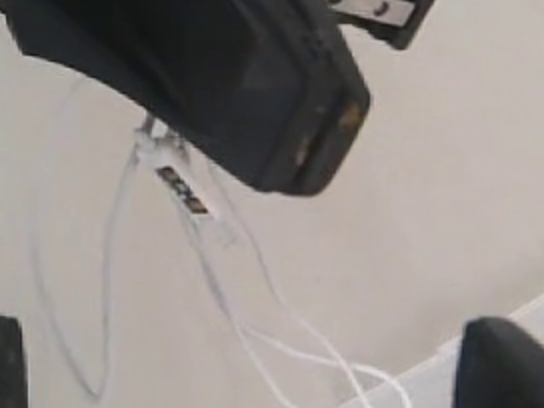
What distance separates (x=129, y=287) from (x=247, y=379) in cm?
10.7

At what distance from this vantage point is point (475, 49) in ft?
1.703

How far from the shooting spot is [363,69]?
552 millimetres

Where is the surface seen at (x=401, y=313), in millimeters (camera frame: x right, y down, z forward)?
(56, 47, 436)

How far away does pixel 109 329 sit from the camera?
1.673 ft

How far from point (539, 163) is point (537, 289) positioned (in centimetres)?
6.7

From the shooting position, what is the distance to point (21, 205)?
2.069ft

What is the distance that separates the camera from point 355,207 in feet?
1.605

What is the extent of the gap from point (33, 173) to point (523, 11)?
328mm

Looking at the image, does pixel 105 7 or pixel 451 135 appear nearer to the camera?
pixel 105 7

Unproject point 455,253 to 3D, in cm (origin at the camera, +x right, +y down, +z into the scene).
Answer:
(8.1, 2.1, 44.4)

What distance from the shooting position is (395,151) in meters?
0.500

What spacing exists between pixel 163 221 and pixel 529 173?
20.5 centimetres

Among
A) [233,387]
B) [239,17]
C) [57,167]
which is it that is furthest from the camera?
[57,167]

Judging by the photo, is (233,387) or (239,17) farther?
(233,387)

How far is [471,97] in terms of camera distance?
498 mm

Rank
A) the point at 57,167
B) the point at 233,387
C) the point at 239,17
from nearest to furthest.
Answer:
the point at 239,17 < the point at 233,387 < the point at 57,167

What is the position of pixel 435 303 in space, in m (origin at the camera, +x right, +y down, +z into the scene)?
(0.070, 0.042, 0.432)

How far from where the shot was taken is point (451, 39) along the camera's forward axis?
532 millimetres

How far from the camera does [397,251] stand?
460mm

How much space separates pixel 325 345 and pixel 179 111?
261mm

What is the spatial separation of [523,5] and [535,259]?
16.5 centimetres
